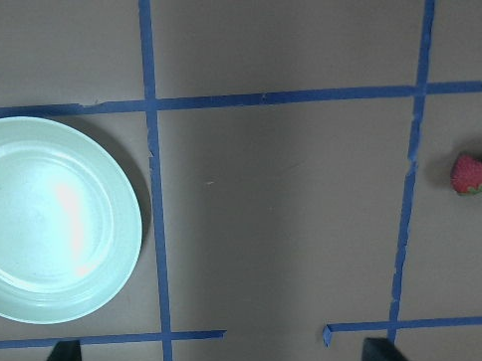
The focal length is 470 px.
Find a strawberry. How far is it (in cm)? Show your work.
Position in the image: (470, 176)
Edge pixels: (462, 194), (478, 161)
Apparent size = √((478 - 462)² + (194 - 161)²) = 37 px
Real size ≈ 3.2 cm
Depth = focal length · real size / apparent size = 470 · 3.2 / 37 = 40.6 cm
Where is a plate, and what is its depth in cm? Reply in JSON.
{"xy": [34, 218], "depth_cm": 44.0}
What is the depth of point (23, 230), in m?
0.444
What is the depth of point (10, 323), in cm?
48.3
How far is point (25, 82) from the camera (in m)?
0.405
